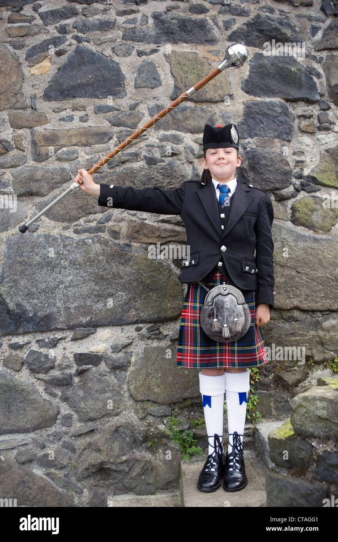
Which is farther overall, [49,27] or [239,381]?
[49,27]

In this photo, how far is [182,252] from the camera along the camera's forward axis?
2936 mm

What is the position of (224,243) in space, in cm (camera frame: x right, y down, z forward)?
(30, -15, 251)

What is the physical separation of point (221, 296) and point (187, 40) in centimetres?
182

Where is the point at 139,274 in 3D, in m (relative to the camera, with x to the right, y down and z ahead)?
(-0.19, 0.02, 2.88)

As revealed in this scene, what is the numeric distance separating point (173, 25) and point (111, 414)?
8.41 feet

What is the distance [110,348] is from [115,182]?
1.05 meters

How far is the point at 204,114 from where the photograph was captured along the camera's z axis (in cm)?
304

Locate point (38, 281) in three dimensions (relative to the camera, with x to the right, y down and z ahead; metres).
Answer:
(-0.81, 0.07, 2.84)

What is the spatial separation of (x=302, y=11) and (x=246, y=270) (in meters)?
1.99

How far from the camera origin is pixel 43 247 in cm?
287

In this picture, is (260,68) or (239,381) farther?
(260,68)

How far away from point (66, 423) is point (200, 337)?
102cm

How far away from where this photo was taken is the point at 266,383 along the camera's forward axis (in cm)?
295

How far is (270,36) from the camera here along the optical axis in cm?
313

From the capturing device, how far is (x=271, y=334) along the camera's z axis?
296 centimetres

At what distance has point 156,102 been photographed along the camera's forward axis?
3.01 meters

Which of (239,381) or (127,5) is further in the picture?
(127,5)

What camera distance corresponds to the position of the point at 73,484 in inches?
109

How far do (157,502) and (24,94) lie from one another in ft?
8.78

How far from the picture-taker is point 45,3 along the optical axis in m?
3.03
